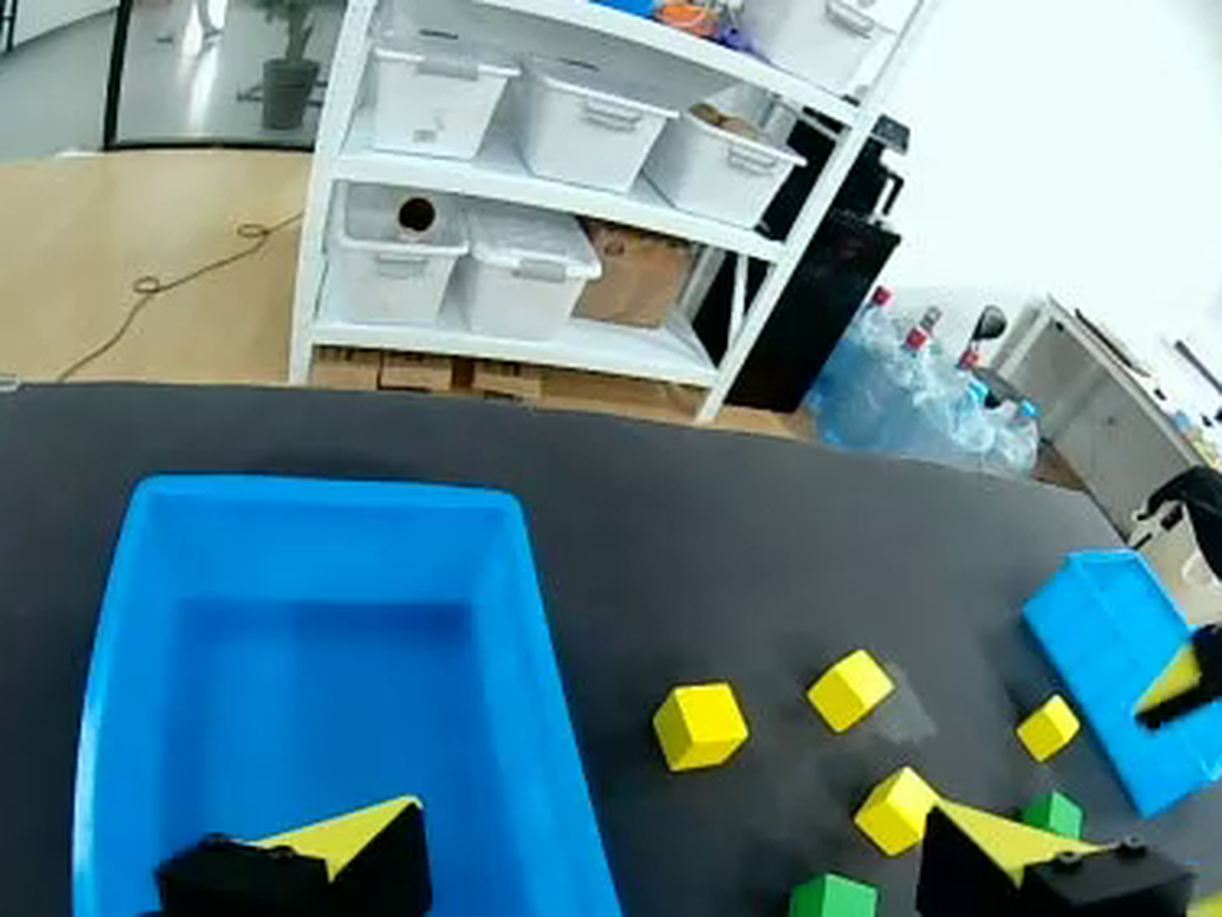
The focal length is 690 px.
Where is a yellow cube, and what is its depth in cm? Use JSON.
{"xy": [700, 726], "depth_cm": 30.6}
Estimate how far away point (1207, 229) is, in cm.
243.3
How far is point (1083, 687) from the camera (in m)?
0.483
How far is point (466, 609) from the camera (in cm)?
32.5
